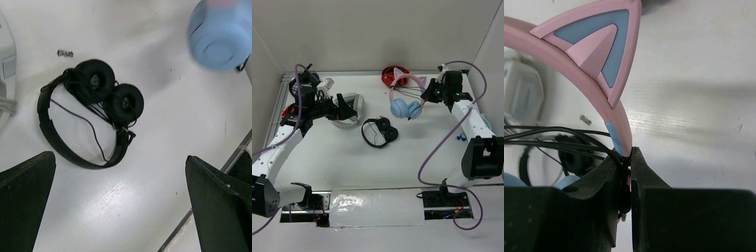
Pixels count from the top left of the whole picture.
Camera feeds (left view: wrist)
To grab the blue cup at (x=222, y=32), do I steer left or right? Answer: right
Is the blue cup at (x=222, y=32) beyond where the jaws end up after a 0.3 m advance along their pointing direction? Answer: No.
